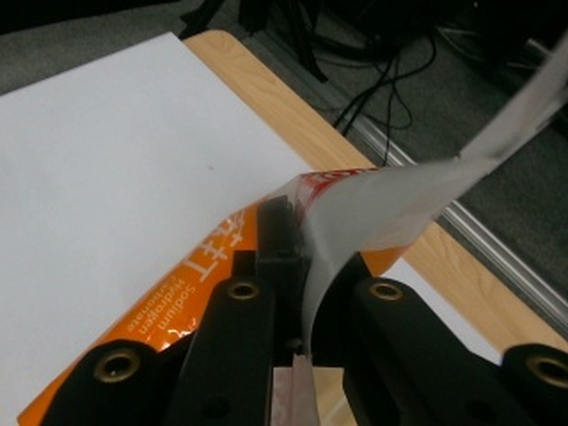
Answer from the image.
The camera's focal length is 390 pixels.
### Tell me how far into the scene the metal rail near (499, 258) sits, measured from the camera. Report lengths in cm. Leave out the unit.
129.5

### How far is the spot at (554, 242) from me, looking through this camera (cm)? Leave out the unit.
137.8

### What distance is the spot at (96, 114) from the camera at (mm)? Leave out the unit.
369

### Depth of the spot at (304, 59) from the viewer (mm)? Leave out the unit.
1495

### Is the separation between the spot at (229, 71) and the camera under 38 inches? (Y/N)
Y

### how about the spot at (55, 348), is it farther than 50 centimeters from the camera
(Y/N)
N

